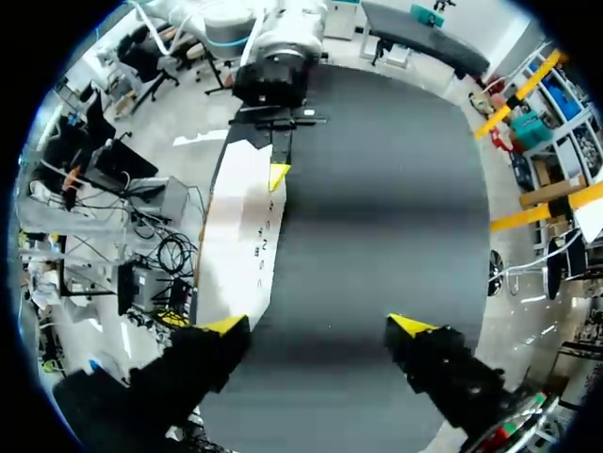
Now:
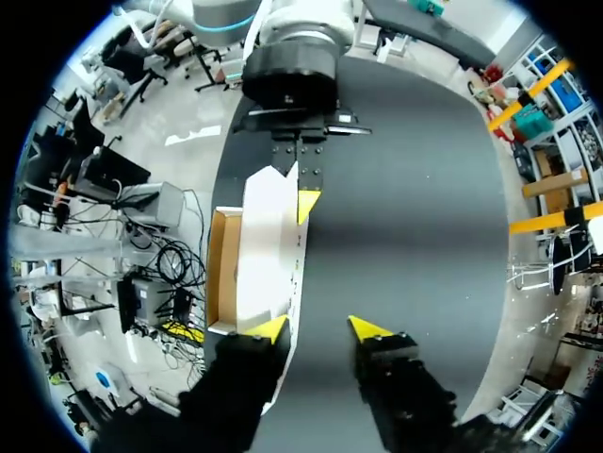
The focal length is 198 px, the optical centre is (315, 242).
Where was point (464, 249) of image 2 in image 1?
[437, 235]
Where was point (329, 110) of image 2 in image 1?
[295, 106]
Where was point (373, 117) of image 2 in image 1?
[352, 118]
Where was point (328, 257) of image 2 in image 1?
[302, 235]
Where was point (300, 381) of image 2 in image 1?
[271, 352]
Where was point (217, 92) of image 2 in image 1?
[225, 97]
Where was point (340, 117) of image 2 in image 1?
[305, 111]
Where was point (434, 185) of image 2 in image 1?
[406, 175]
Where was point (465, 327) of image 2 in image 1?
[443, 314]
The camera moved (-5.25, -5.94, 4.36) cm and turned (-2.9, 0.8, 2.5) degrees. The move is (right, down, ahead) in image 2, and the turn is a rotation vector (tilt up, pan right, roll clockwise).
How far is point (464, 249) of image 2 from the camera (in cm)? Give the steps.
Match in image 1: (437, 235)
Lens distortion: too large to triangulate
Depth by eye ≈ 32.7 cm
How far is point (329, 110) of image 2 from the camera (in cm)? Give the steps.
Match in image 1: (295, 106)
Lens distortion: too large to triangulate
Depth by eye ≈ 15.5 cm
